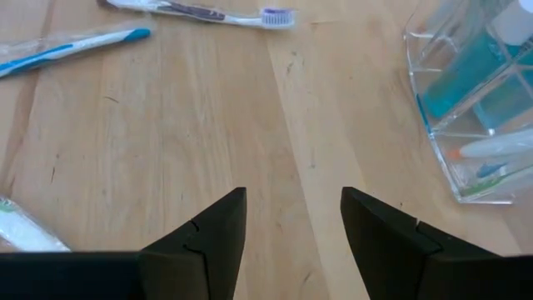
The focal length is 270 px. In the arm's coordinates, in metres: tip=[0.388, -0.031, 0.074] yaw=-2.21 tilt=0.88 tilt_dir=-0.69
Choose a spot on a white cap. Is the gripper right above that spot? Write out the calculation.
White cap: pixel (513, 21)
Spot straight below the gripper: (277, 236)
Gap right in the picture ≈ 0.129 m
Gap up in the picture ≈ 0.102 m
Picture right, in the arm's axes = (cos(yaw), sin(yaw)) = (cos(-2.21), sin(-2.21)) = (-0.597, -0.803)
Picture up, in the arm's axes = (-sin(yaw), cos(yaw)) = (0.803, -0.597)
Move = gap right × picture right + gap up × picture up = 0.129 × (-0.597, -0.803) + 0.102 × (0.803, -0.597) = (0.005, -0.164) m
New position = tip + move = (0.388, -0.031) + (0.005, -0.164) = (0.393, -0.195) m
Length of the move = √(0.005² + (-0.164)²) = 0.164 m
Lined up (within 0.02 m)? 0.164 ≥ 0.02, so no
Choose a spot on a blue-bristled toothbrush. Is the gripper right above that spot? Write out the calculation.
Blue-bristled toothbrush: pixel (17, 66)
Spot straight below the gripper: (277, 236)
Gap right in the picture ≈ -0.196 m
Gap up in the picture ≈ 0.117 m
Picture right, in the arm's axes = (cos(yaw), sin(yaw)) = (cos(-2.21), sin(-2.21)) = (-0.597, -0.803)
Picture up, in the arm's axes = (-sin(yaw), cos(yaw)) = (0.803, -0.597)
Move = gap right × picture right + gap up × picture up = -0.196 × (-0.597, -0.803) + 0.117 × (0.803, -0.597) = (0.211, 0.088) m
New position = tip + move = (0.388, -0.031) + (0.211, 0.088) = (0.599, 0.057) m
Length of the move = √(0.211² + 0.088²) = 0.229 m
Lined up (within 0.02 m)? 0.229 ≥ 0.02, so no
